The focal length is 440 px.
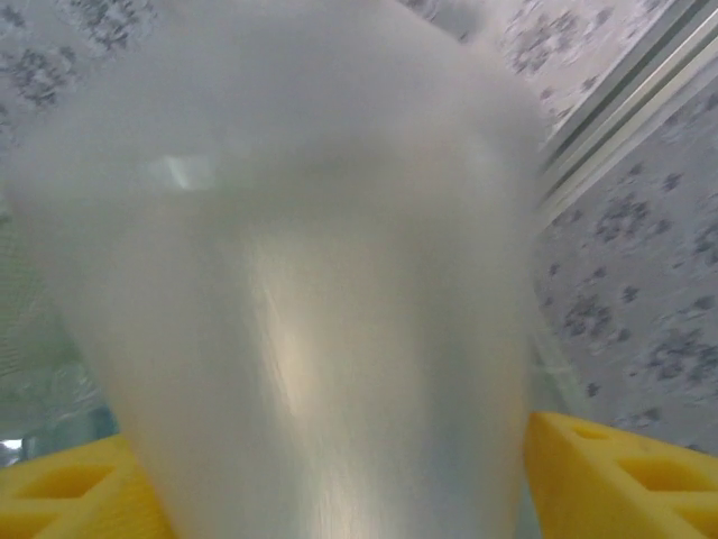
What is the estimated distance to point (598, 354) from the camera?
0.35 metres

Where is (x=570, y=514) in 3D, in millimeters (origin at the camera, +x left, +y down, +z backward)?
(-36, 42, -74)

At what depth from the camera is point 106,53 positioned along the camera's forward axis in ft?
1.00

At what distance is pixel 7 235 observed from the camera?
5.85 inches

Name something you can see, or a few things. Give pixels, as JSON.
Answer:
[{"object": "clear plastic bottle", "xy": [303, 292]}]

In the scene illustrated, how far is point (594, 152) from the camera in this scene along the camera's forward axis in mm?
362

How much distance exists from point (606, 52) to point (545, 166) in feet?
0.34

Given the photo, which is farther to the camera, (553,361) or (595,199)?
(595,199)

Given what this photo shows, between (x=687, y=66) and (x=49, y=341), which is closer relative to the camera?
(x=49, y=341)

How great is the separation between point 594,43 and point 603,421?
285 millimetres

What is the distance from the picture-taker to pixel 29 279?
16.3 cm

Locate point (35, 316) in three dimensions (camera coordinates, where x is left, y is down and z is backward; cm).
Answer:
(13.0, 1.8, -17.3)

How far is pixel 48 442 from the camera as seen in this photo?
175mm

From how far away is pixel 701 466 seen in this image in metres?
0.07

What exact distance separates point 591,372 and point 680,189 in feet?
0.51

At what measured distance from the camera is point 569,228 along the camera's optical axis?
15.94 inches

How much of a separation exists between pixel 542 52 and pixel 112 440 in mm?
353

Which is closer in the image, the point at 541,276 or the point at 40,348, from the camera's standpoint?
the point at 40,348
